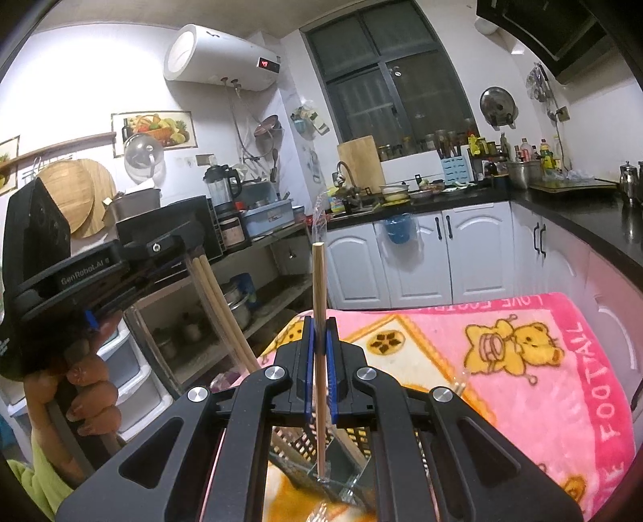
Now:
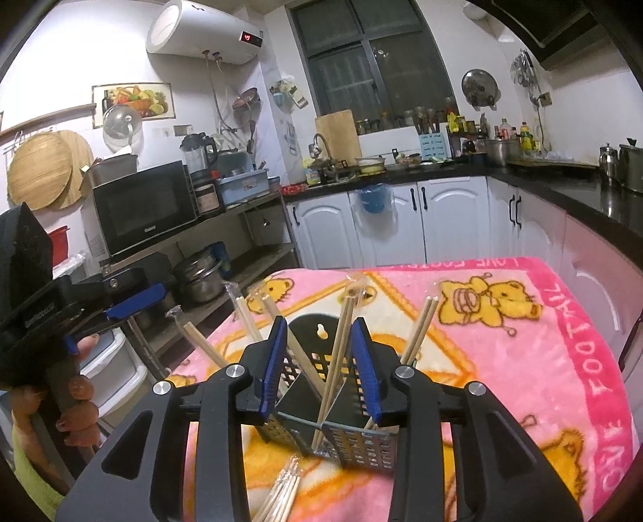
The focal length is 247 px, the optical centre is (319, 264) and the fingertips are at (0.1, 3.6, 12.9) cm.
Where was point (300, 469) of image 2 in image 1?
[328, 513]
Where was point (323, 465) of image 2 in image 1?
[349, 510]
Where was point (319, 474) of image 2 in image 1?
[346, 517]
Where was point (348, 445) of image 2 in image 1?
[372, 496]
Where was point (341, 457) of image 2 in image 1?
[367, 506]
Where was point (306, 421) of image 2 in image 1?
[336, 481]
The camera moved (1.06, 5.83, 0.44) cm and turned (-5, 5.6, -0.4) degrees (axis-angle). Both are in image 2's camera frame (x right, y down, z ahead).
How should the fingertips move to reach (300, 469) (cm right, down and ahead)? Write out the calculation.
Match in image 1: (328, 513)
Lens distortion: too large to triangulate
Estimated depth ≈ 20.6 cm
Right of the camera ≈ -2.1 cm
Down from the camera ≈ 23.3 cm
From the fingertips = (right, down, depth) − fingertips = (-2.1, 23.3, 20.6) − (0.1, 3.6, 12.9) = (-2.2, 19.7, 7.7) cm
Between the fingers? no
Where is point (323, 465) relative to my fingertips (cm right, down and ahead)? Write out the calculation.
Match in image 1: (349, 510)
Lens distortion: too large to triangulate
Estimated depth ≈ 20.8 cm
Right of the camera ≈ 0.5 cm
Down from the camera ≈ 22.6 cm
From the fingertips = (right, down, depth) − fingertips = (0.5, 22.6, 20.8) − (0.1, 3.6, 12.9) = (0.4, 19.0, 7.9) cm
Between the fingers? no
